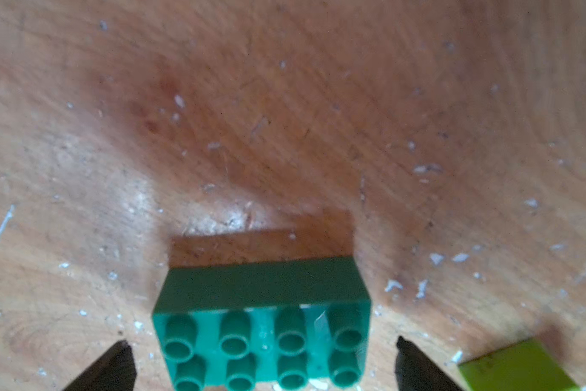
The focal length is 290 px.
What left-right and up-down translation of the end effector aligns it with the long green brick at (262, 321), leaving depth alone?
Slide 0.0 inches right and 0.7 inches up.
